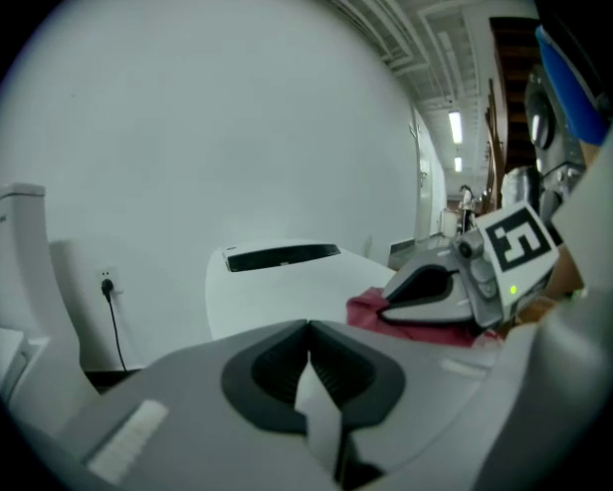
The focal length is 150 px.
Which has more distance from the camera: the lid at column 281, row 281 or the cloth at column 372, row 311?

The lid.

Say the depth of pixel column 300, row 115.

52.4 cm.

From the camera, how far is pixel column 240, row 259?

27.0 cm.

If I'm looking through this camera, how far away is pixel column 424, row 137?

180.8 cm.

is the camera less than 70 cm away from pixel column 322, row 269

Yes.

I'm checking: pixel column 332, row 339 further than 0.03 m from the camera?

Yes.

